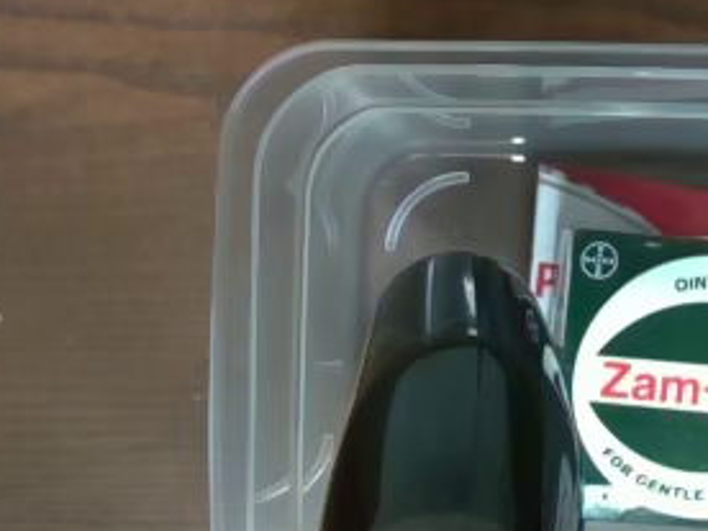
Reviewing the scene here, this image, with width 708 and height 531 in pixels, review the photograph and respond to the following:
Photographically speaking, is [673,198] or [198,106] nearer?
[673,198]

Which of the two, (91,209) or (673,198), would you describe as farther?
(91,209)

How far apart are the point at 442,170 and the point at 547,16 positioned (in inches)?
2.00

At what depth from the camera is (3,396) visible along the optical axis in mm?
262

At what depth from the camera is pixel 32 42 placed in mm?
254

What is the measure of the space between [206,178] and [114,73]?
40 millimetres

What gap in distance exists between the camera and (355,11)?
9.42 inches

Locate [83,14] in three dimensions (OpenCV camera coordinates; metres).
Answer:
(-0.077, -0.071, 0.251)

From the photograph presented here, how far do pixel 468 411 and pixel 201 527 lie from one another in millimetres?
173

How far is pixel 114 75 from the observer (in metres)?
0.251

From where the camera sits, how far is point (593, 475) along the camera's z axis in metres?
0.169

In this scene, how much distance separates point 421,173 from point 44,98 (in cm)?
11.2

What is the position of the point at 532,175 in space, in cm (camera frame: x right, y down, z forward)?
(5.0, -2.5, 23.3)

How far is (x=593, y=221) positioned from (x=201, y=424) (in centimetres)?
13.1

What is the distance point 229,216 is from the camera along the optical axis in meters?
0.238

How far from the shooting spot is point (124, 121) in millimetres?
251

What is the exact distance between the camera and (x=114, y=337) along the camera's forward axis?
0.255 metres

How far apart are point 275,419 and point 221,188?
0.225 ft

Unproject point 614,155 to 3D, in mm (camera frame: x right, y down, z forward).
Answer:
(73, -30, 229)

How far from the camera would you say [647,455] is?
0.167 metres
